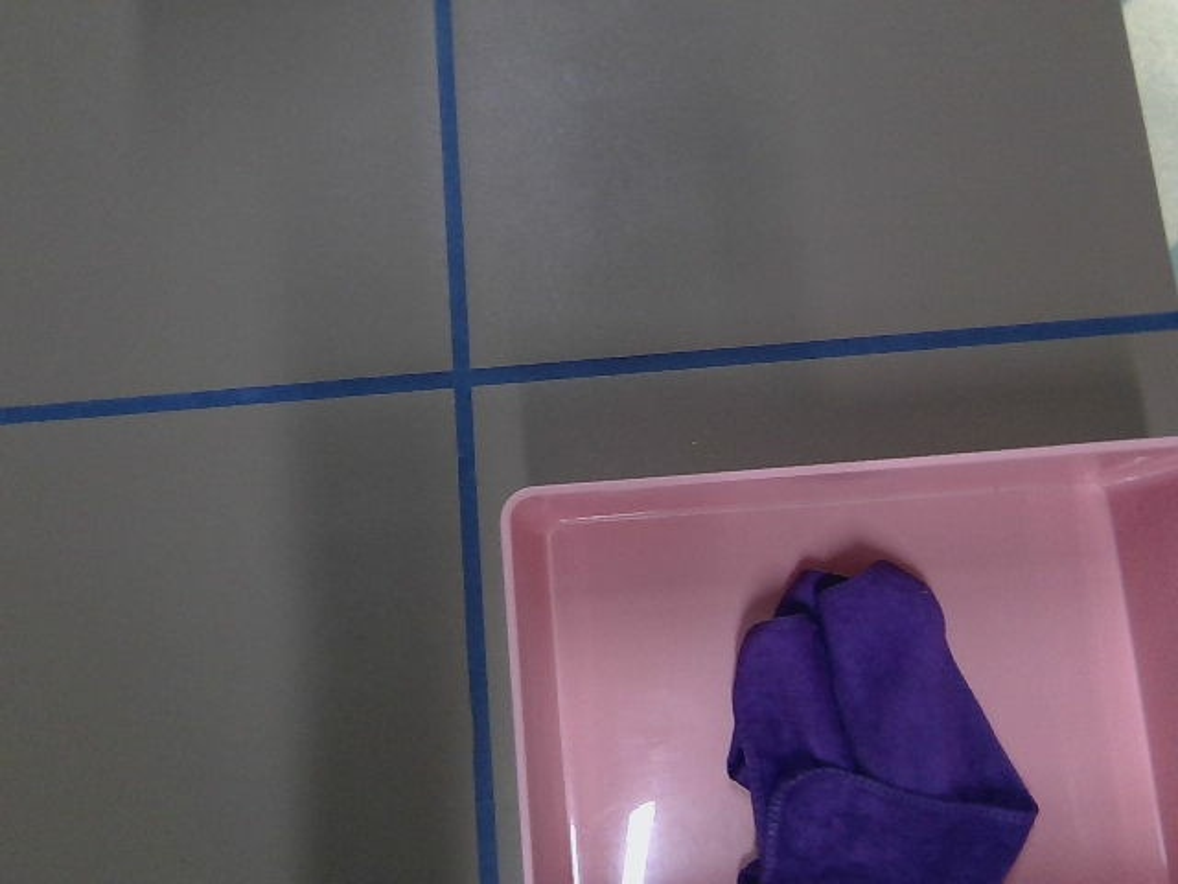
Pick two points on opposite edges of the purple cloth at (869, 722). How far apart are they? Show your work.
Real size ~ 12.6 cm
Edges: (735, 722), (987, 722)
Apparent size = 987 - 735 = 252 px
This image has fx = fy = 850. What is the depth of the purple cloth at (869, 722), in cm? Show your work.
Depth = focal length * real size / apparent size = 850 * 12.6 / 252 = 42.5 cm
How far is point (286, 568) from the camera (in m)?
0.470
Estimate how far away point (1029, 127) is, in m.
0.486
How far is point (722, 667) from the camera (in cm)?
45.1
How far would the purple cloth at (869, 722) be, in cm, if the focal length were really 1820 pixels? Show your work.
Depth = focal length * real size / apparent size = 1820 * 12.6 / 252 = 91.0 cm
